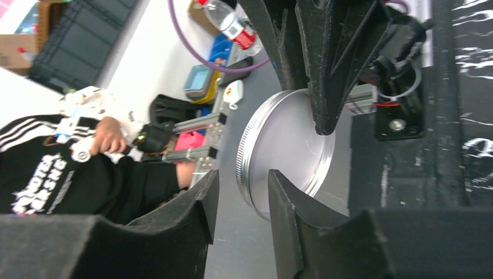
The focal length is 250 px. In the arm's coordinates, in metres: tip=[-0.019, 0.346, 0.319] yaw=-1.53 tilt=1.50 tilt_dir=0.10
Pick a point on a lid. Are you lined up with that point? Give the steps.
Lid: at (281, 142)
Where the gripper would land, going straight down: (389, 252)
Gap right in the image ≈ 0.024 m (as if seen from straight overhead; perspective puts the point's pixel left of the landing spot)
Gap up in the image ≈ 0.016 m
Image right, in the arm's axes = (cos(yaw), sin(yaw)) = (cos(-1.53), sin(-1.53)) = (0.041, -0.999)
Image up, in the arm's axes = (-sin(yaw), cos(yaw)) = (0.999, 0.041)
Move = gap right * image right + gap up * image up = 0.024 * (0.041, -0.999) + 0.016 * (0.999, 0.041) = (0.017, -0.023) m
New position = tip + move = (-0.019, 0.346) + (0.017, -0.023) = (-0.002, 0.323) m
Length of the move = sqrt(0.017^2 + (-0.023)^2) = 0.029 m
Lined up (within 0.02 m)? 0.029 >= 0.02, so no
